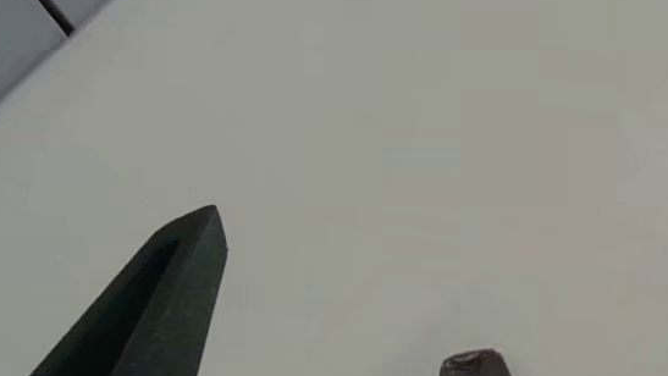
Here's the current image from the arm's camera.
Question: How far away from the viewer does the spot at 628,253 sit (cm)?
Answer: 22.4 cm

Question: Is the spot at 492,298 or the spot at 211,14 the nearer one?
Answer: the spot at 492,298

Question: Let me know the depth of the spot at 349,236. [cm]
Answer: 25.0 cm

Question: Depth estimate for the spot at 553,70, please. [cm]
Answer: 26.2 cm

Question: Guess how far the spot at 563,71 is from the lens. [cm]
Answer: 26.1 cm

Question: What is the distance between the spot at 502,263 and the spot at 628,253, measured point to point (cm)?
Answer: 3.8 cm

